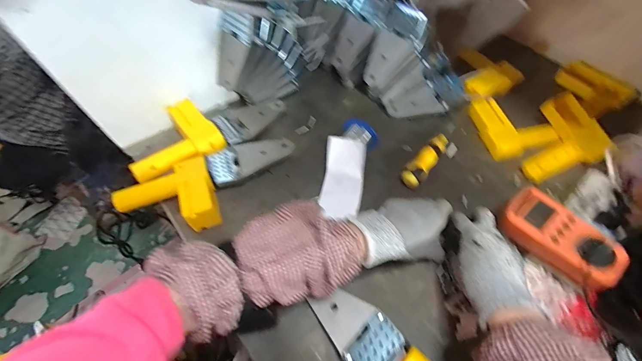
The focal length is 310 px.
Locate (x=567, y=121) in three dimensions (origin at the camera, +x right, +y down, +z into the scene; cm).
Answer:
(40.5, -9.6, 50.9)

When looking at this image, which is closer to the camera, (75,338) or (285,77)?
(75,338)

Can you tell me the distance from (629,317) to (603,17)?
52.0cm

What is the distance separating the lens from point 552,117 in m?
0.519

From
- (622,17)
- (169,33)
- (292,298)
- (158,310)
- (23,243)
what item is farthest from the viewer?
(23,243)

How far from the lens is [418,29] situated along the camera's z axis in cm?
52.4

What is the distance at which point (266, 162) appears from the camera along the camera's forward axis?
1.667 feet

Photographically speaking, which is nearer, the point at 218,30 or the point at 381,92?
the point at 218,30

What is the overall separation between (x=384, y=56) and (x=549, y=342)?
467 mm

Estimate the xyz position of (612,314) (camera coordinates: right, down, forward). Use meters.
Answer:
(0.348, 0.160, 0.370)

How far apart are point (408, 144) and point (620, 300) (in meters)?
0.340

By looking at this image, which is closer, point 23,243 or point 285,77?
point 285,77

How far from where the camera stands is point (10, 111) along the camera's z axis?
0.786 metres

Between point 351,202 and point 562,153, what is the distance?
351 mm

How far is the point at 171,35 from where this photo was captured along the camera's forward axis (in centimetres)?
48.4

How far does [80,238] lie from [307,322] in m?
1.345

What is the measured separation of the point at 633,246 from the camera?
0.378 metres

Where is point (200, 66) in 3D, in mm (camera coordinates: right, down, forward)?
(-217, -205, 560)

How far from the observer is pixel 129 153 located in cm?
55.4

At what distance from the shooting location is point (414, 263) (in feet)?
1.406

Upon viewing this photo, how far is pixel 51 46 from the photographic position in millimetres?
381

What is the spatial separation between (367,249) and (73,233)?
146.8cm

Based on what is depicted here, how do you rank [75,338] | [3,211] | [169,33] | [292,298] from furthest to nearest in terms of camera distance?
1. [3,211]
2. [169,33]
3. [292,298]
4. [75,338]
